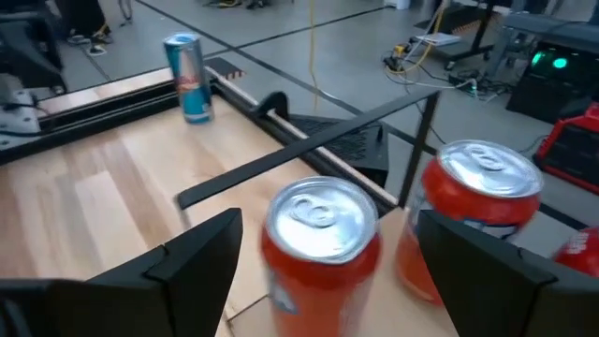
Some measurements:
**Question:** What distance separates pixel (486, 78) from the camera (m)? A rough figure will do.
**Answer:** Roughly 2.49 m from the viewpoint.

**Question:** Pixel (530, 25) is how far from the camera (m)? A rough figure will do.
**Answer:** Its depth is about 2.10 m.

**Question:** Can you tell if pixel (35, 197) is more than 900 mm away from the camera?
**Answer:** No

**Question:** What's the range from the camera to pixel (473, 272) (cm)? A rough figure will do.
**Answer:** About 8 cm.

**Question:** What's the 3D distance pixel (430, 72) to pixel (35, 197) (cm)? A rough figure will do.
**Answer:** roughly 288 cm

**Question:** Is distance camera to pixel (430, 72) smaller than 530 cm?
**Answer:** Yes

